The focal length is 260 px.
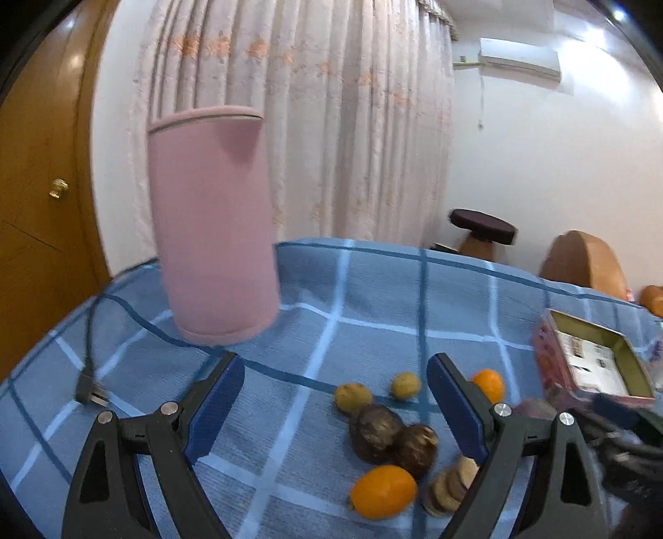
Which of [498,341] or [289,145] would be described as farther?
[289,145]

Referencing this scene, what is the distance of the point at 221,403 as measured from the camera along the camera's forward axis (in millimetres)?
82

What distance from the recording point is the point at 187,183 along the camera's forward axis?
0.17m

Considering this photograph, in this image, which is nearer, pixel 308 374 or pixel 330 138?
pixel 308 374

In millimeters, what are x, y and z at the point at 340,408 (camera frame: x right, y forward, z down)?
(5, 181, 94)

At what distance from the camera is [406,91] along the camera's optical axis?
1.28 metres

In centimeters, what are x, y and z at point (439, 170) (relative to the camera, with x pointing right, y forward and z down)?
(97.4, 202.8, -105.4)

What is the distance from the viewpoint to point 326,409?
0.19 metres

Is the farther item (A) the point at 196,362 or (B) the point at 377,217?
(B) the point at 377,217

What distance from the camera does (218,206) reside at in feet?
0.62

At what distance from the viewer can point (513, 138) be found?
5.360ft

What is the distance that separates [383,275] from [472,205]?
242.4 cm

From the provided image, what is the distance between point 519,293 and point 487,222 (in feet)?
6.05

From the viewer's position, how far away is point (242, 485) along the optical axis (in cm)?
11.9

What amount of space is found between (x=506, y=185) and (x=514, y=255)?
69.8 cm

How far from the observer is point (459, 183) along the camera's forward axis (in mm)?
2187

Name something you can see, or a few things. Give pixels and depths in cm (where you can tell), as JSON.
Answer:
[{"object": "orange oval fruit", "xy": [383, 491], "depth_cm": 10.6}, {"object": "small orange", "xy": [489, 384], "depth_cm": 18.0}, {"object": "plug", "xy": [89, 390]}, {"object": "fabric cover", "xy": [297, 414], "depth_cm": 18.1}]

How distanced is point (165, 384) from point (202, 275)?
4.31 inches
